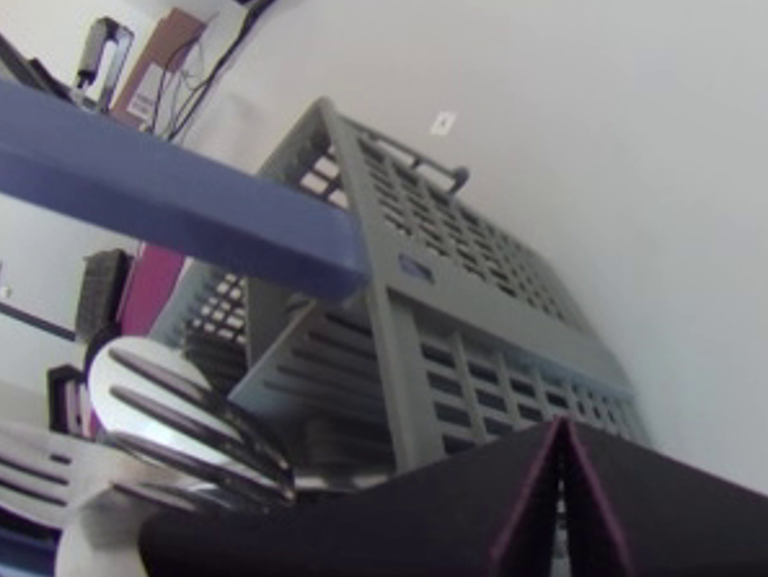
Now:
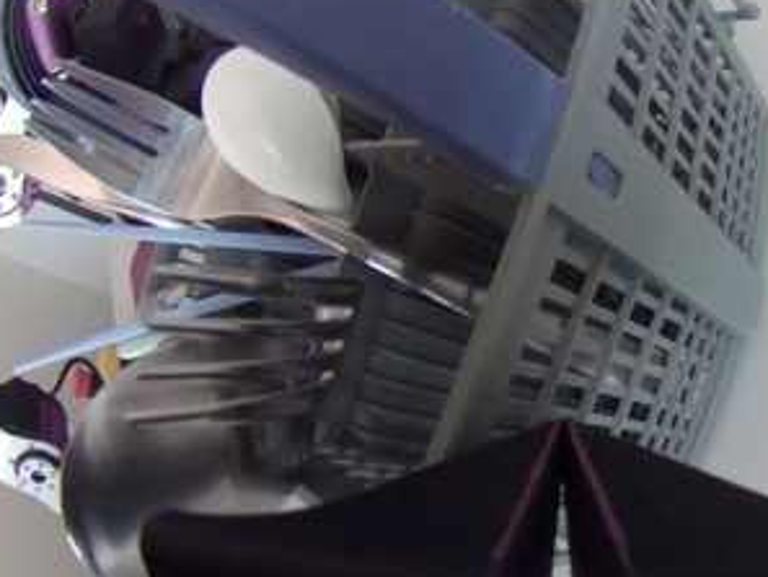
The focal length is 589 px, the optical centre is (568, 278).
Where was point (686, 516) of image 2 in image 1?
on the gripper
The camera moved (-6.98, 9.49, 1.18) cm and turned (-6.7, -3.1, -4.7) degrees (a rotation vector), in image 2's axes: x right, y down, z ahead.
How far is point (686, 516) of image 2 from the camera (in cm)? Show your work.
Same point in image 1: it moves with the camera, so can't triangulate
Depth by eye ≈ 5.6 cm
